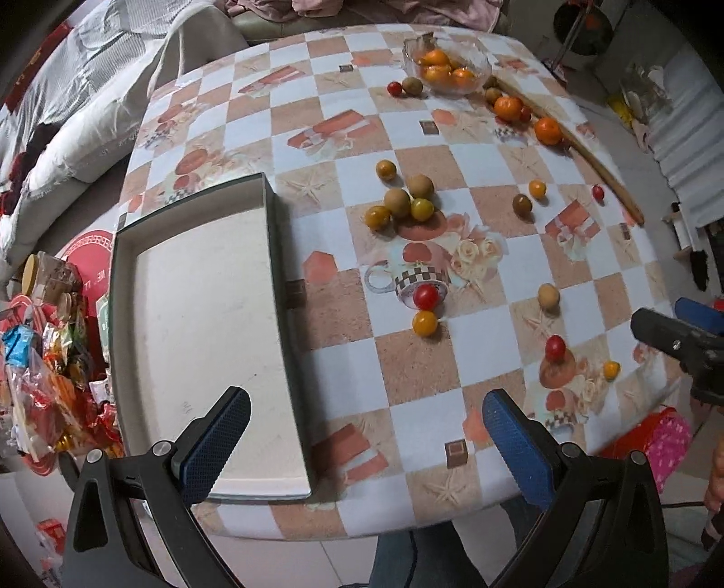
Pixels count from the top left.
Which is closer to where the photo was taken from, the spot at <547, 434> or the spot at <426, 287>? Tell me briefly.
Looks like the spot at <547, 434>.
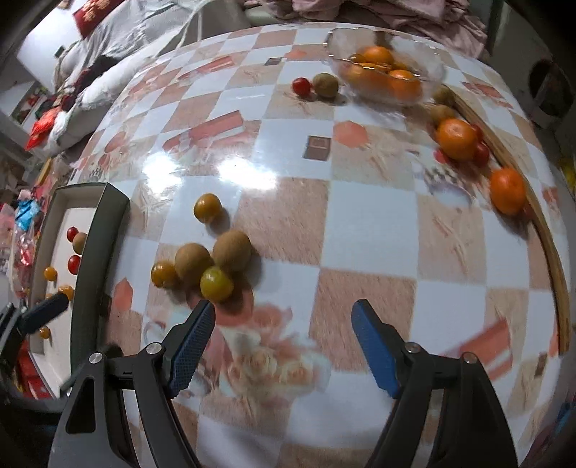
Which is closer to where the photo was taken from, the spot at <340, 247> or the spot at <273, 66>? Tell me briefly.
Looks like the spot at <340, 247>.
